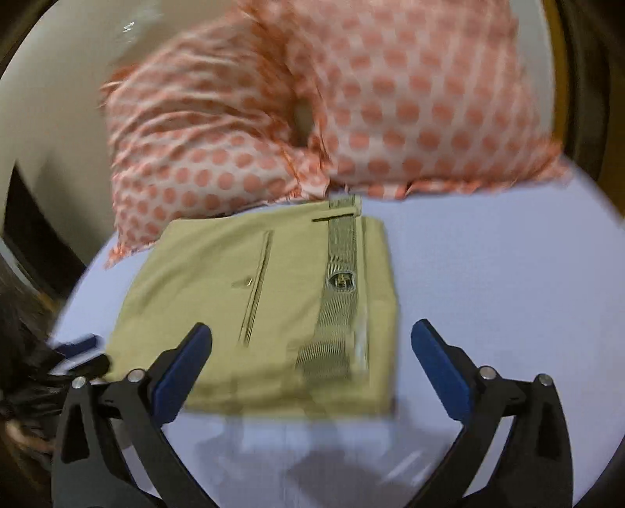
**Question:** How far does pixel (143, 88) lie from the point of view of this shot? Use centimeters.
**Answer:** Close to 30.4 cm.

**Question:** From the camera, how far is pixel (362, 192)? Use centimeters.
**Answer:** It's about 31.2 cm away.

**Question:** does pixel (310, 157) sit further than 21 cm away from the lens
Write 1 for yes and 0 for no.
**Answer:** 1

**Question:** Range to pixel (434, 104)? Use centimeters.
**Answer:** Looks like 22.5 cm.

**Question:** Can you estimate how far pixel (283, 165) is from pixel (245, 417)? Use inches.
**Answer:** Just about 13.2 in.

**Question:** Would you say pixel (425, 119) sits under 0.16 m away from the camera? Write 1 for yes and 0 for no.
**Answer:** 0

